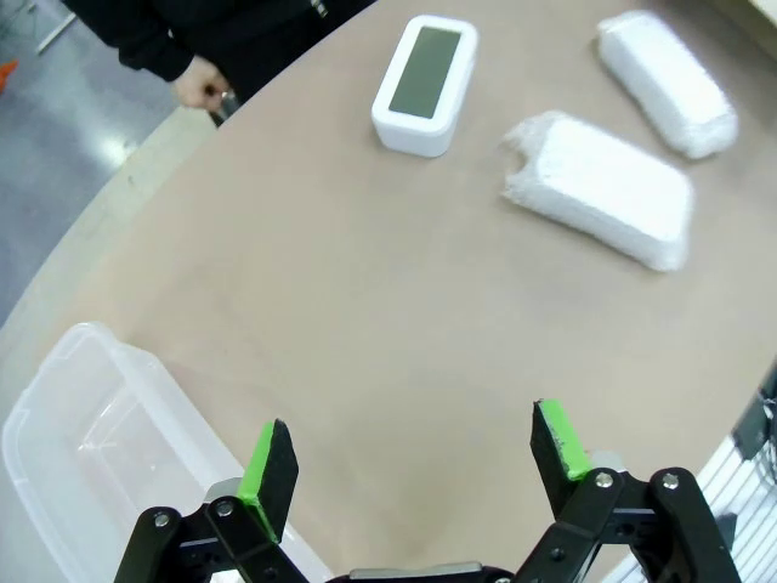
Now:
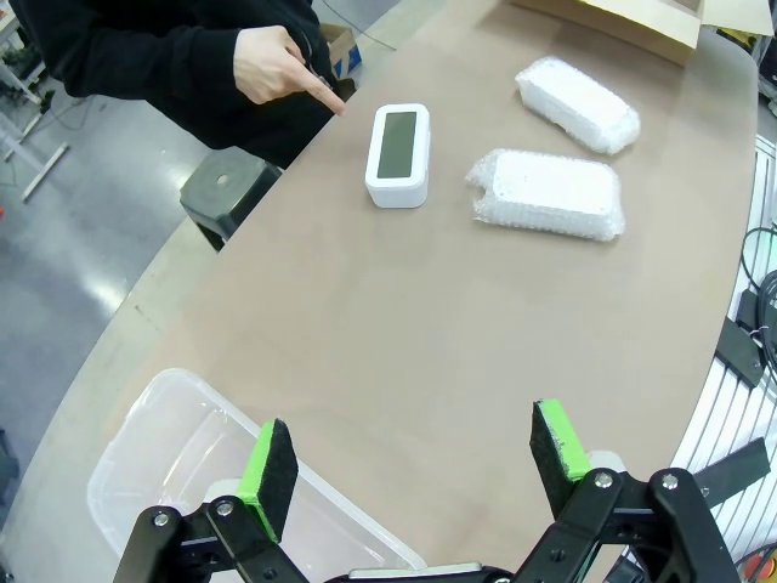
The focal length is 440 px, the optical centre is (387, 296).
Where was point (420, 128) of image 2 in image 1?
[461, 57]
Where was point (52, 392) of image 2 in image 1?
[33, 256]
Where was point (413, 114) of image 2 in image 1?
[456, 36]
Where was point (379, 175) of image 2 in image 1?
[392, 107]
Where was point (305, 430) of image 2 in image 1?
[237, 410]
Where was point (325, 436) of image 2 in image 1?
[261, 423]
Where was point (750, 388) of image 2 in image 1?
[744, 457]
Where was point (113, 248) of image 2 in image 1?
[117, 112]
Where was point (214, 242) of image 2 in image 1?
[218, 122]
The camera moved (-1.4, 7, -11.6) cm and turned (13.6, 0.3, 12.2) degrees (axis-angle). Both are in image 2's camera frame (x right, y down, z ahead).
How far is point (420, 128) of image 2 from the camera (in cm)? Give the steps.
Match in image 1: (461, 57)
Lens distortion: too large to triangulate
Depth ≈ 51.9 cm
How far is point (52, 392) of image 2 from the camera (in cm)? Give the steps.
Match in image 1: (33, 256)
Lens distortion: too large to triangulate
Depth ≈ 157.6 cm
